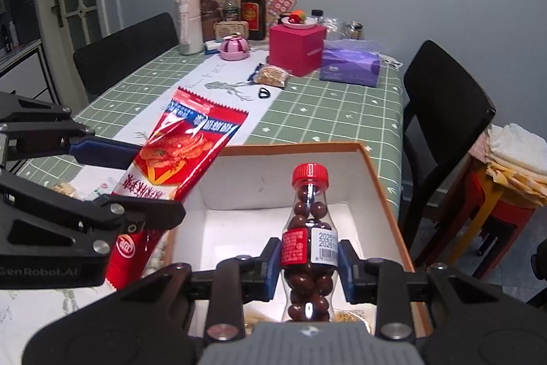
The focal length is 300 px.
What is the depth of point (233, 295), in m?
0.073
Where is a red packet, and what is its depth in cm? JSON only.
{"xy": [193, 130], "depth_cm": 17.7}
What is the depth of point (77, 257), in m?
0.073
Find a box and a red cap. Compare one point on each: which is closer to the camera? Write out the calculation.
Box: at (294, 50), depth ≈ 69.4 cm
Red cap: at (307, 172), depth ≈ 15.5 cm
Depths: 15.5 < 69.4
Answer: red cap
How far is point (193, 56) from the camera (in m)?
0.831
